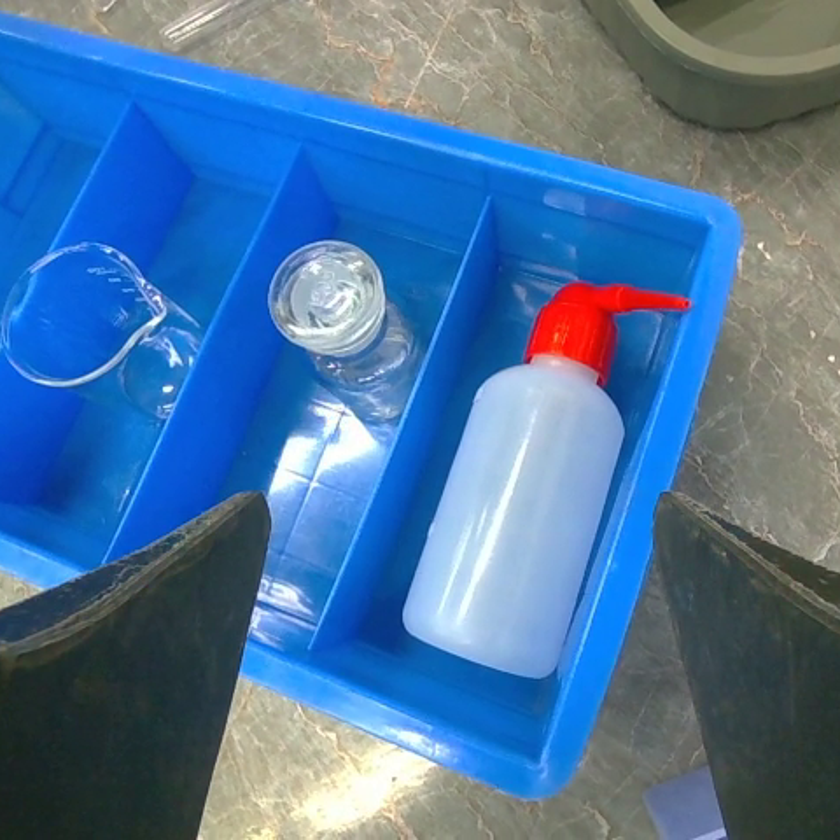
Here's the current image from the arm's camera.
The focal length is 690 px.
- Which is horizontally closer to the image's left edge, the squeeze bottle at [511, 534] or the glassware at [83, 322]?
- the glassware
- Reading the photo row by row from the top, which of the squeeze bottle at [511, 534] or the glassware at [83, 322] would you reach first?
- the glassware
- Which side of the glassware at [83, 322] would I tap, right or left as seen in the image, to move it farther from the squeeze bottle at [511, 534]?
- right
